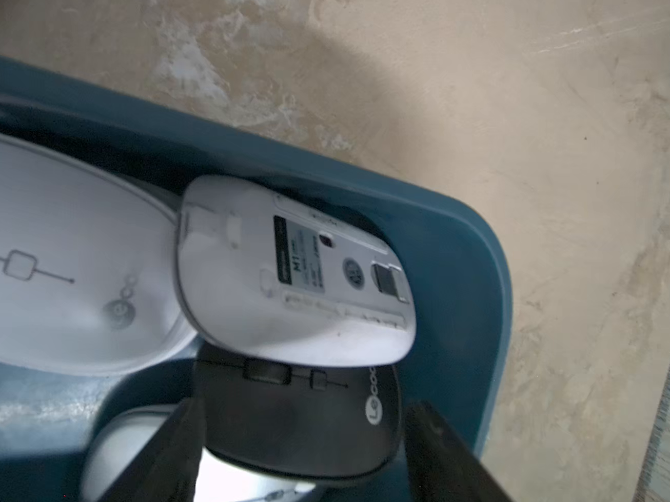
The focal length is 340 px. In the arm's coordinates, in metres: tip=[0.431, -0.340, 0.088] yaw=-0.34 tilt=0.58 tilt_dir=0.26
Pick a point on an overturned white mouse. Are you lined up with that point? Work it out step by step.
Overturned white mouse: at (290, 268)
Spot straight below the gripper: (271, 365)
Gap right in the image ≈ 0.004 m
Gap up in the image ≈ 0.034 m
Image right, in the arm's axes = (cos(yaw), sin(yaw)) = (cos(-0.34), sin(-0.34)) = (0.943, -0.333)
Image up, in the arm's axes = (-sin(yaw), cos(yaw)) = (0.333, 0.943)
Move = gap right × image right + gap up × image up = 0.004 × (0.943, -0.333) + 0.034 × (0.333, 0.943) = (0.015, 0.031) m
Goal = tip + move = (0.431, -0.340) + (0.015, 0.031) = (0.446, -0.309) m
Length of the move = √(0.015² + 0.031²) = 0.034 m
Lined up (within 0.02 m)? 0.034 ≥ 0.02, so no
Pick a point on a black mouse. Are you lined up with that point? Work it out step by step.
Black mouse: at (295, 424)
Spot straight below the gripper: (271, 365)
Gap right in the image ≈ 0.006 m
Gap up in the image ≈ -0.019 m
Image right, in the arm's axes = (cos(yaw), sin(yaw)) = (cos(-0.34), sin(-0.34)) = (0.943, -0.333)
Image up, in the arm's axes = (-sin(yaw), cos(yaw)) = (0.333, 0.943)
Move = gap right × image right + gap up × image up = 0.006 × (0.943, -0.333) + (-0.019) × (0.333, 0.943) = (-0.001, -0.020) m
Goal = tip + move = (0.431, -0.340) + (-0.001, -0.020) = (0.430, -0.360) m
Length of the move = √((-0.001)² + (-0.020)²) = 0.02002 m
Lined up (within 0.02 m)? 0.02002 ≥ 0.02, so no
